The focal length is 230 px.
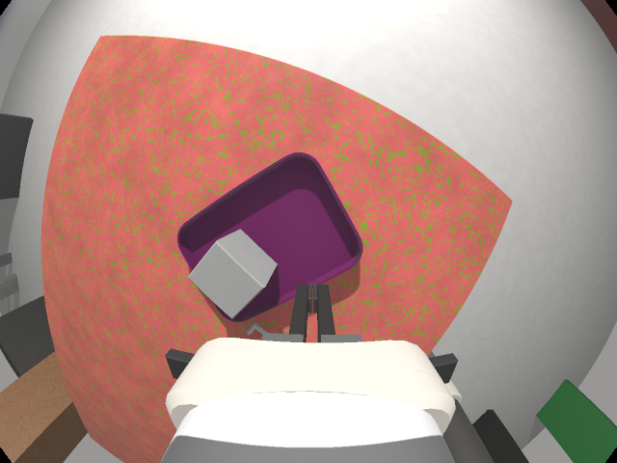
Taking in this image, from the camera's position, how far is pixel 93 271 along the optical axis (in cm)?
25.9

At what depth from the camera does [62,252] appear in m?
0.258

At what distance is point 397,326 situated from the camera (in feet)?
0.831

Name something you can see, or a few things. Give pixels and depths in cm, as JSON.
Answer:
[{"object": "hex key", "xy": [256, 327], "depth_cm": 25.2}, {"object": "block", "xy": [233, 272], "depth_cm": 17.6}, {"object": "tray", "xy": [281, 228], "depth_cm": 23.5}]

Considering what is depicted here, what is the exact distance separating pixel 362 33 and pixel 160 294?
109.6cm

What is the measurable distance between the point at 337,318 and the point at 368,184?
151 millimetres

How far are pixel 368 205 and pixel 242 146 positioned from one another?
0.473 feet

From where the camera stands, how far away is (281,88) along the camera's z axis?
0.214 metres

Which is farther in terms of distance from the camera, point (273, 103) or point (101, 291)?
point (101, 291)

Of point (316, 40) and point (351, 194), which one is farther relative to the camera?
point (316, 40)

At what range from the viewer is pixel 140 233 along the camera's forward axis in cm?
24.5

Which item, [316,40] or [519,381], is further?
[519,381]

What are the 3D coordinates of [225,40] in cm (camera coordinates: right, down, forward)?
(-35.9, -81.9, 72.8)

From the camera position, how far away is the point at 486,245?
23.4cm

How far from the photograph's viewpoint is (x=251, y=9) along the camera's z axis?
2.278 ft

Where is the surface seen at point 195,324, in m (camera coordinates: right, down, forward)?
(-0.146, 0.120, 0.262)

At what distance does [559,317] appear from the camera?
896mm

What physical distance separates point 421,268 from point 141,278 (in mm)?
354
